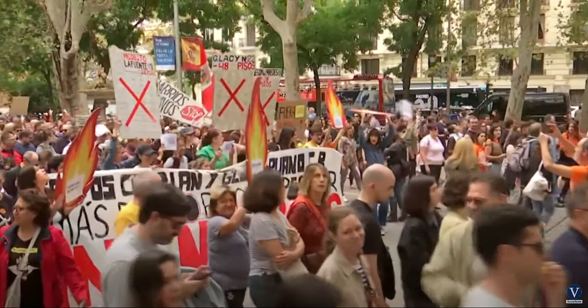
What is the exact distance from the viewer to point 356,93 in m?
37.1

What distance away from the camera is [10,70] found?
83.1 ft

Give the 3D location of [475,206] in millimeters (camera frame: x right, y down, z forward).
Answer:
(1016, 292, 4059)

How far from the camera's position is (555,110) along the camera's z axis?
29.7 metres

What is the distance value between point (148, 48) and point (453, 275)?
4701 cm

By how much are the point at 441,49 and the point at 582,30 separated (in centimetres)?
1569

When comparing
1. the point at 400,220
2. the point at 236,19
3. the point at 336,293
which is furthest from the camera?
the point at 236,19

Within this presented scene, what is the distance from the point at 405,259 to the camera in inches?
160

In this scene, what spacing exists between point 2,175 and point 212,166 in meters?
2.33

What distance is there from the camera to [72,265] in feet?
13.8

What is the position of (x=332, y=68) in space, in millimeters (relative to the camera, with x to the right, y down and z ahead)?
(2705, -6041, 51031)

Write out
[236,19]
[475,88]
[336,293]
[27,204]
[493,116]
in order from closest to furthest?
1. [336,293]
2. [27,204]
3. [493,116]
4. [236,19]
5. [475,88]

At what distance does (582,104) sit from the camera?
23953 mm

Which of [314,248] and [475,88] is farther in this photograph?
[475,88]

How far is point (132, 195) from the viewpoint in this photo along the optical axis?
6.27 m

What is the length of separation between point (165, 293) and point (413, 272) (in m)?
1.70

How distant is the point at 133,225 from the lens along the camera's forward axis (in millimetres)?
3584

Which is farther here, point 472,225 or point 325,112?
point 325,112

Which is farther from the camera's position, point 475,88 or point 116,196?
point 475,88

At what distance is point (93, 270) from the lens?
18.9ft

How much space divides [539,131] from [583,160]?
13.5 feet

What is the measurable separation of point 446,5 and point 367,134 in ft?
80.1

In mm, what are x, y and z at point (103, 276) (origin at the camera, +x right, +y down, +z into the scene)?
(-828, 533, 3141)
